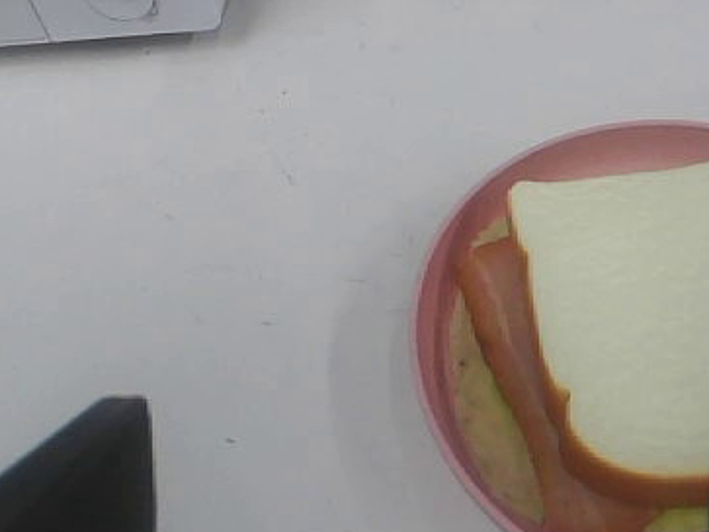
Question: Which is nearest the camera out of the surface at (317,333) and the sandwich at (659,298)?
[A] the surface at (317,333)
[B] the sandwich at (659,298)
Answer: [B]

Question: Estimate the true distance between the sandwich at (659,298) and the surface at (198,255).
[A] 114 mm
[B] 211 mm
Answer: [B]

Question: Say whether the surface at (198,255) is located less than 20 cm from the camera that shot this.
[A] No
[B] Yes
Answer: [A]

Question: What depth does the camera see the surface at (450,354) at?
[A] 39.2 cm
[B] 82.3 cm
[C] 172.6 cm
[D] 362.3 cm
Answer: [A]

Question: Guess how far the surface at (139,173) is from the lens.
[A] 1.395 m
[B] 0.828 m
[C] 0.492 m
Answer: [C]

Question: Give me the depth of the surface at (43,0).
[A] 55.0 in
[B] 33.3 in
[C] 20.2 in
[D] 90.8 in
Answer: [C]

